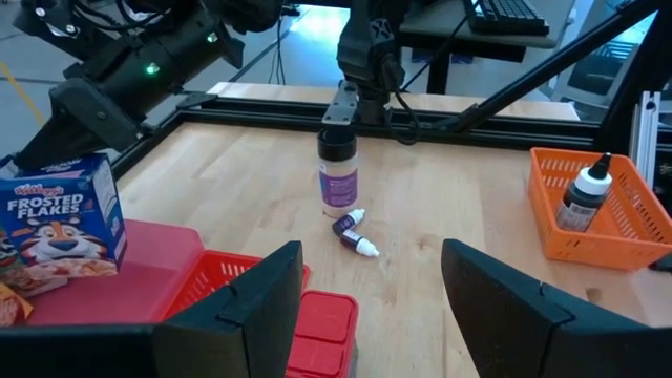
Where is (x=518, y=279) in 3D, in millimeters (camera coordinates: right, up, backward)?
(40, -20, -76)

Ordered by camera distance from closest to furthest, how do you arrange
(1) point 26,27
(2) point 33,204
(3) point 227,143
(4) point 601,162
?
(1) point 26,27
(2) point 33,204
(4) point 601,162
(3) point 227,143

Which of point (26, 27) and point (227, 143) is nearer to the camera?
point (26, 27)

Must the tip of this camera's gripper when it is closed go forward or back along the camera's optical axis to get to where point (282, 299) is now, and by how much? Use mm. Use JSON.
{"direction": "back", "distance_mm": 28}

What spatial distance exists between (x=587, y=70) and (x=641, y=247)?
1526mm

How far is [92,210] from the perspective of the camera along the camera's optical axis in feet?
0.97

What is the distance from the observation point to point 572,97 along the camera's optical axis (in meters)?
1.58

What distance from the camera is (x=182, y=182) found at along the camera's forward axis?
513 mm

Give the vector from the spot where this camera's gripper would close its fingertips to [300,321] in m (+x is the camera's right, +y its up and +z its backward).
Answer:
(-0.038, -0.076, -0.139)

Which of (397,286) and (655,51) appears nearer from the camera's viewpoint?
(397,286)

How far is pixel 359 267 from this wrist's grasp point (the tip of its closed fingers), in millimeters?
280

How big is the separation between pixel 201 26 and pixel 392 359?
0.34 m

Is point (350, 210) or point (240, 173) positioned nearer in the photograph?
point (350, 210)

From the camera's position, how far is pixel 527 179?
0.48 meters

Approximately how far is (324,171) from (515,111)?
0.43 meters

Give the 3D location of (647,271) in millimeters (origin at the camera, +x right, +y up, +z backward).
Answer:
(331, -85, -360)

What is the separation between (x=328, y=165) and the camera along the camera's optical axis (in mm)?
388

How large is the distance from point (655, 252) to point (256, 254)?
41.2 cm

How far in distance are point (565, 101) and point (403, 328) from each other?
1.74m

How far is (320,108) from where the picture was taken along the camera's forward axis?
622 mm

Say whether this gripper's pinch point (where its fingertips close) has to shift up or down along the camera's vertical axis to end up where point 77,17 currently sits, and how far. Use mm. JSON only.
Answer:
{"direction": "up", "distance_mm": 154}

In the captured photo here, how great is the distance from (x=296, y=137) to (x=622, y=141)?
0.49 metres

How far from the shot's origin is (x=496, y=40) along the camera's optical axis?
724mm

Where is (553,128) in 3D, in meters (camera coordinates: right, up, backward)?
(0.353, 0.104, -0.553)

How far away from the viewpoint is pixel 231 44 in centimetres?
32.9

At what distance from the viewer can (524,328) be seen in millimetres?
66

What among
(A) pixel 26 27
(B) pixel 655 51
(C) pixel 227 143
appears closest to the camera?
(A) pixel 26 27
